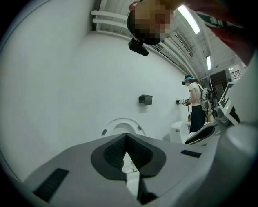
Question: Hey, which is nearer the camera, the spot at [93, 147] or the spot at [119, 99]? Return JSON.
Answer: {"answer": "spot at [93, 147]"}

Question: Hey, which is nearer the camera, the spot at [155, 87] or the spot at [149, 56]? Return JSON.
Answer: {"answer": "spot at [155, 87]"}

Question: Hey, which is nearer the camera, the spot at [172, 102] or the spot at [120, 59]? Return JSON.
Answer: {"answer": "spot at [120, 59]"}

